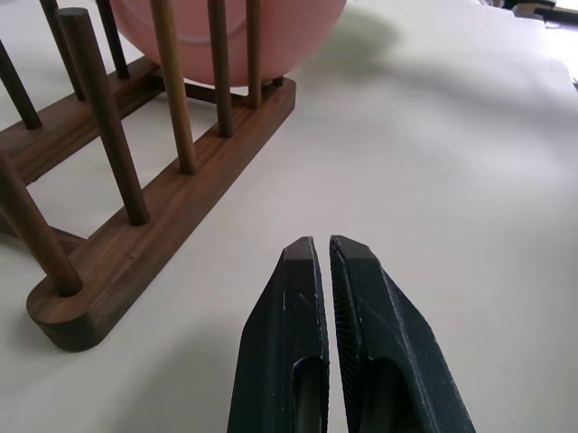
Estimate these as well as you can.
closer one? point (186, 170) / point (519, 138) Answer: point (186, 170)
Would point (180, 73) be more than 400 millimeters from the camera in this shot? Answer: nope
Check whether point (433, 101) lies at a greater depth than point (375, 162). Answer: yep
